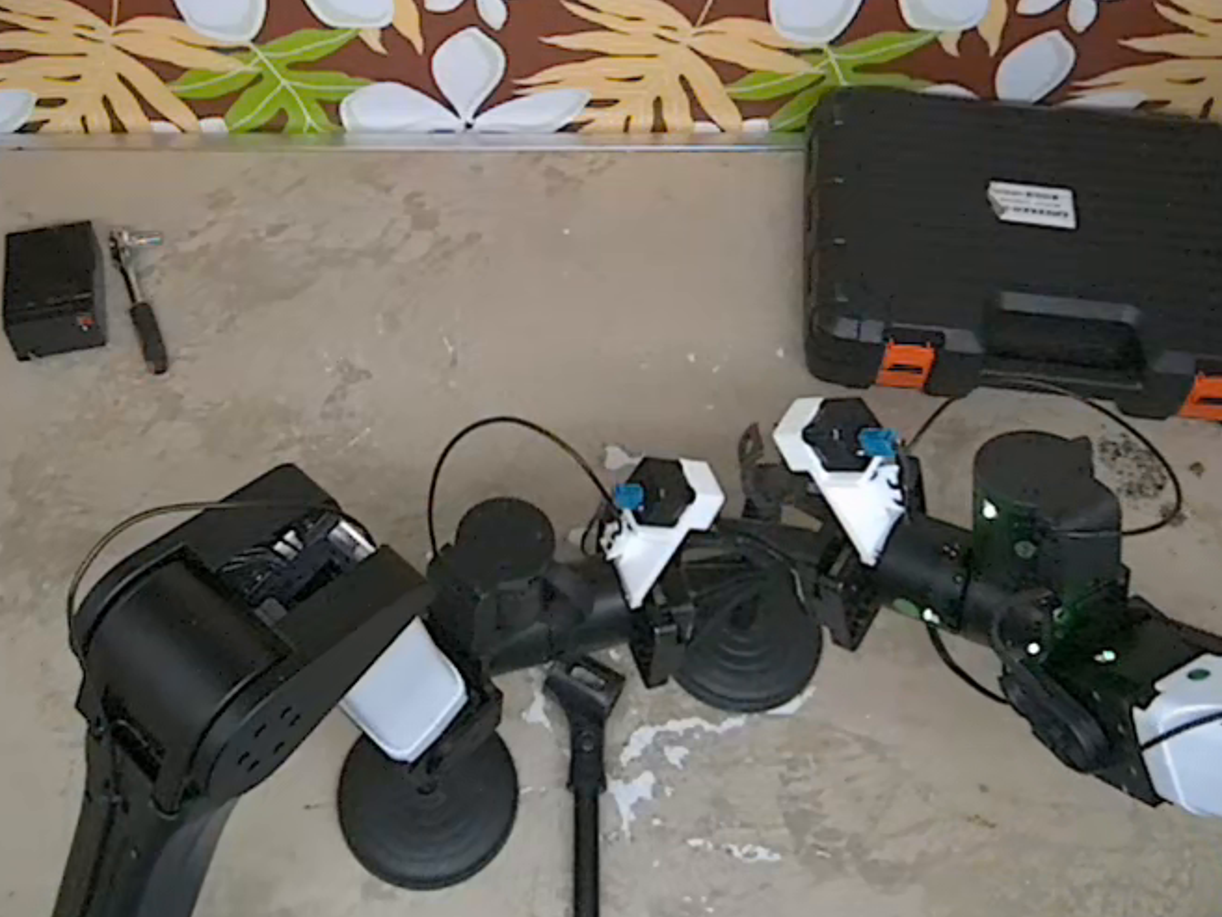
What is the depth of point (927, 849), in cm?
85.2
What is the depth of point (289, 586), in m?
0.62
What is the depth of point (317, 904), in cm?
83.2
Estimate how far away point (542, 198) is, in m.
1.20
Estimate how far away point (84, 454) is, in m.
1.03
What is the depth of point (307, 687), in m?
0.54
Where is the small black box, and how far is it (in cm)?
(53, 292), 107.7 cm
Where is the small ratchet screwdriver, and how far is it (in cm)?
(125, 246), 113.5 cm
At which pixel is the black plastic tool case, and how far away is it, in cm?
(1029, 237), 107.6 cm
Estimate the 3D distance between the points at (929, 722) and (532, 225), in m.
0.51
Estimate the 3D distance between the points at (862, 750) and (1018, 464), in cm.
29.9
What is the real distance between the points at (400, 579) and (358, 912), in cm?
35.9
